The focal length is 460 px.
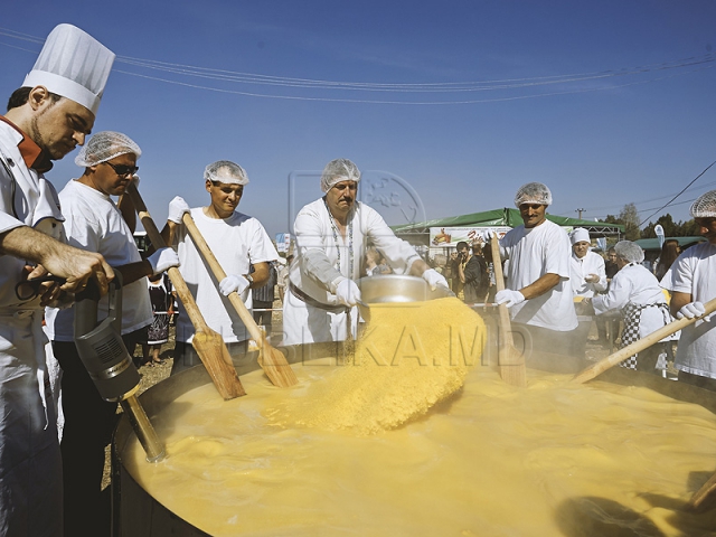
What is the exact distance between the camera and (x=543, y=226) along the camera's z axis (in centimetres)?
349

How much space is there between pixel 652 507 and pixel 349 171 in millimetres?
2240

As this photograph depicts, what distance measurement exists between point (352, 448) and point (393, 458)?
0.55 ft

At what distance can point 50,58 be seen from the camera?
1802 millimetres

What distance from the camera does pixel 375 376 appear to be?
7.05 feet

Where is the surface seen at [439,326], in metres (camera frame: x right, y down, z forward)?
(0.39, 0.28, 2.19)

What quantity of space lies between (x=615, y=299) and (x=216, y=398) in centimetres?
450

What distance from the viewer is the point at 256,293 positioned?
6.92 m

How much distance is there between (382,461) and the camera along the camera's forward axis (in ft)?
5.55

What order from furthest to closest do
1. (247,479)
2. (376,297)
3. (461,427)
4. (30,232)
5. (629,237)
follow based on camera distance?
(629,237)
(376,297)
(461,427)
(247,479)
(30,232)

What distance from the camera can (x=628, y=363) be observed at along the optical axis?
15.5ft

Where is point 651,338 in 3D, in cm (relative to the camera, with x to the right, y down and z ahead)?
(165, 39, 255)

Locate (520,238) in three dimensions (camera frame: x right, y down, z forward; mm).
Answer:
(1309, -238, 3664)

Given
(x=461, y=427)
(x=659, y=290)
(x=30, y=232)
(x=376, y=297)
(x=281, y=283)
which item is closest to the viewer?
(x=30, y=232)

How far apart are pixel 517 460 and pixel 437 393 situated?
0.40 m

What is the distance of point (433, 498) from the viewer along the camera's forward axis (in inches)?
57.5

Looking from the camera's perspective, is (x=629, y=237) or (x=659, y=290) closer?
(x=659, y=290)

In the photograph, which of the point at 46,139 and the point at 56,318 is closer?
the point at 46,139

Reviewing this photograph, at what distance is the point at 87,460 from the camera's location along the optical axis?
2.08 meters

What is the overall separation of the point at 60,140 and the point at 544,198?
309 centimetres

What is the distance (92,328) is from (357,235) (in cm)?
204

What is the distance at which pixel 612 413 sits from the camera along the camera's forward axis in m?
2.16

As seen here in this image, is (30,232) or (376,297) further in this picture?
(376,297)
